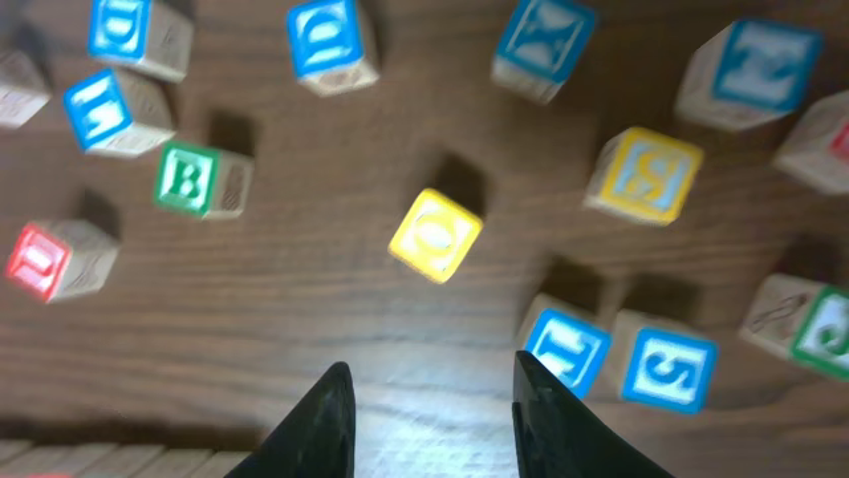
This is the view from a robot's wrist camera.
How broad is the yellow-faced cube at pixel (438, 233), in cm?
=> 3.0 centimeters
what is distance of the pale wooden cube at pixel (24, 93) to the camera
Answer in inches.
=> 9.1 inches
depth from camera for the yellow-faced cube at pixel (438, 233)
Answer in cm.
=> 18.1 centimeters
